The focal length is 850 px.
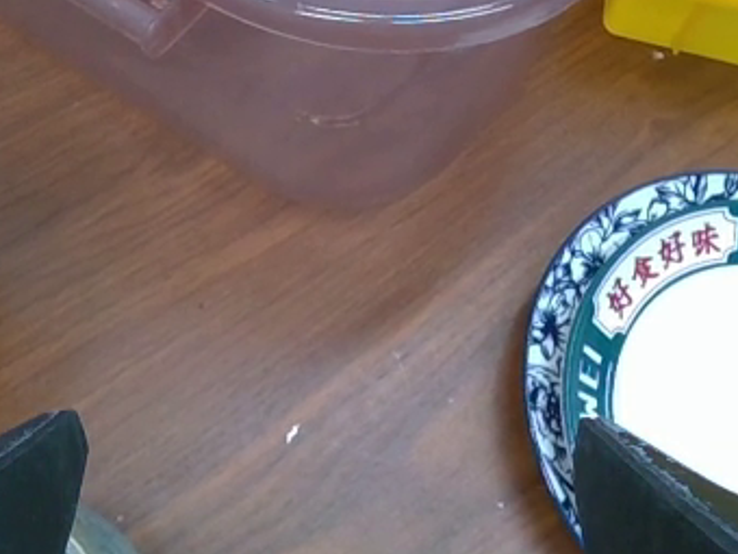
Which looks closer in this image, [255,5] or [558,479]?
[255,5]

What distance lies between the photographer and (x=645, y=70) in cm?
43.9

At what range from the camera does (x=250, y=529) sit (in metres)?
0.324

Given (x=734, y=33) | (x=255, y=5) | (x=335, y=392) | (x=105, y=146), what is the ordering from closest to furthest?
1. (x=255, y=5)
2. (x=335, y=392)
3. (x=105, y=146)
4. (x=734, y=33)

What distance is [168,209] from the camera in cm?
37.6

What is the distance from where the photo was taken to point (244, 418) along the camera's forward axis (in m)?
0.341

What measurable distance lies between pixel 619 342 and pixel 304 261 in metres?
0.138

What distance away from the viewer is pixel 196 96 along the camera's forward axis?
323 mm

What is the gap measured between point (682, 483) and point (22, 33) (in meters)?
0.386

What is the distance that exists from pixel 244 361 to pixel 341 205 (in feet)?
0.281

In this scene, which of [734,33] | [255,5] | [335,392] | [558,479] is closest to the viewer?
[255,5]

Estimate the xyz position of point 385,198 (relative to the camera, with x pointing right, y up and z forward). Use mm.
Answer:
(8, 36, 391)

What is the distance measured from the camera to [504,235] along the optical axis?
38.9 cm

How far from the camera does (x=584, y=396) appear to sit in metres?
0.331

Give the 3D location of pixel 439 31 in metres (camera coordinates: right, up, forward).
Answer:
(0.019, 0.067, 0.234)

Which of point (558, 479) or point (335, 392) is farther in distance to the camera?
point (335, 392)

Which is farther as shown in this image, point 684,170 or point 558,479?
point 684,170

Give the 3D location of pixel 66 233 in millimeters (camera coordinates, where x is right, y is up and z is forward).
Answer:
(-131, 19, 366)

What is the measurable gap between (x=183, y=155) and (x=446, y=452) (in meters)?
0.178

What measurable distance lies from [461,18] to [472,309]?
0.164m

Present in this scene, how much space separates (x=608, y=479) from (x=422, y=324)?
24.0cm

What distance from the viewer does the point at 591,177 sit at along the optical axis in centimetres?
40.8

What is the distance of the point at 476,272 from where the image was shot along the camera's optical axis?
0.380 m
